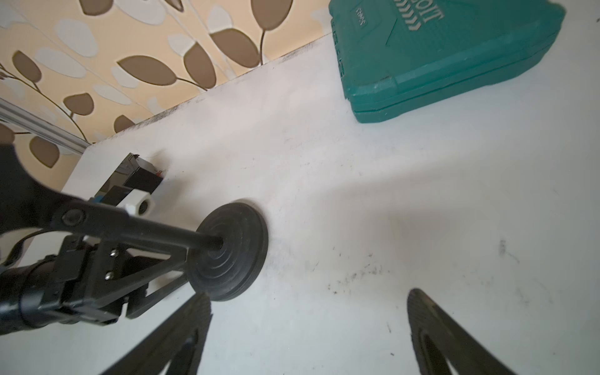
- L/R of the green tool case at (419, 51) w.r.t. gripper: right
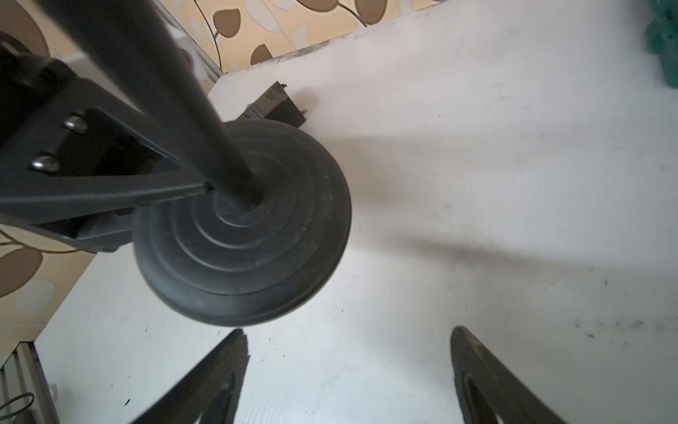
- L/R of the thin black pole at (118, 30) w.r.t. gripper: left
